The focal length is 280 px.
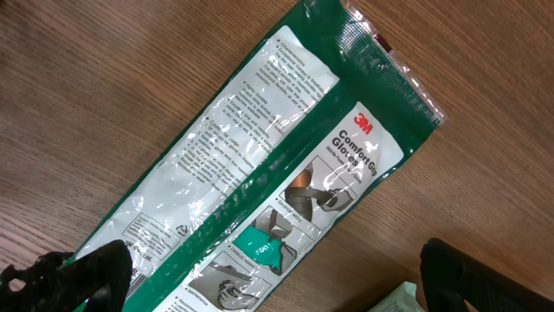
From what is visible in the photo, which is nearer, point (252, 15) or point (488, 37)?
point (252, 15)

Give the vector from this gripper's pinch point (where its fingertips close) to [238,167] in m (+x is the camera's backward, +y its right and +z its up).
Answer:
(-0.095, -0.026, 0.026)

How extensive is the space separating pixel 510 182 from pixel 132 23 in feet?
1.070

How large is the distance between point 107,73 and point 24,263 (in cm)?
15.0

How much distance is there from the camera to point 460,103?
22.4 cm

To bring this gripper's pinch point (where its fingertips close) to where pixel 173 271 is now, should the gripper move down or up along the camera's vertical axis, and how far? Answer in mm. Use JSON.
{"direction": "down", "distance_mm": 49}

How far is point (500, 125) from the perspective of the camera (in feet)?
0.767

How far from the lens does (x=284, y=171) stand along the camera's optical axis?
0.634 feet

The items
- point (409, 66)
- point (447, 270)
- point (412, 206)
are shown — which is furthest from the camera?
point (412, 206)

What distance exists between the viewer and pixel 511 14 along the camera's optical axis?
8.42 inches

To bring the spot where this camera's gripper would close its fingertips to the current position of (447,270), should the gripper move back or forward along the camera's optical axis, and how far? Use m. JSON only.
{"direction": "back", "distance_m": 0.017}

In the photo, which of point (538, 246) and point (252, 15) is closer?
point (252, 15)

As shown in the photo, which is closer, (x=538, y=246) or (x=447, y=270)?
(x=447, y=270)

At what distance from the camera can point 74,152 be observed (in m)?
0.188

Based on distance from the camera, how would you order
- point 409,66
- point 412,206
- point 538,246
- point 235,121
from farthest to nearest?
point 538,246, point 412,206, point 409,66, point 235,121

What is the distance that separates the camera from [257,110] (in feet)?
0.611

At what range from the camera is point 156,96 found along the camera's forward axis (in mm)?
189

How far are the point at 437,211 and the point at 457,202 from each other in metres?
0.020

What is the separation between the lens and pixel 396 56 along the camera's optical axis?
206 mm

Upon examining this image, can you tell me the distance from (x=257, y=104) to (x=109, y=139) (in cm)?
10.4

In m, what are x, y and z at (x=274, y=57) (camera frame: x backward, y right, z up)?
(-0.184, -0.002, 0.065)

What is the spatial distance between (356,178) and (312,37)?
0.104 meters

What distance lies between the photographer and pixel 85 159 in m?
0.190

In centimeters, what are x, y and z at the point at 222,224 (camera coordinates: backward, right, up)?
(-19.7, -3.9, -4.7)

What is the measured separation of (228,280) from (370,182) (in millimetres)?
128

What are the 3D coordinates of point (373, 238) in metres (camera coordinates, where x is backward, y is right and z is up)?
(-0.239, 0.081, -0.070)

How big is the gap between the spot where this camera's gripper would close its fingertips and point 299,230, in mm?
114
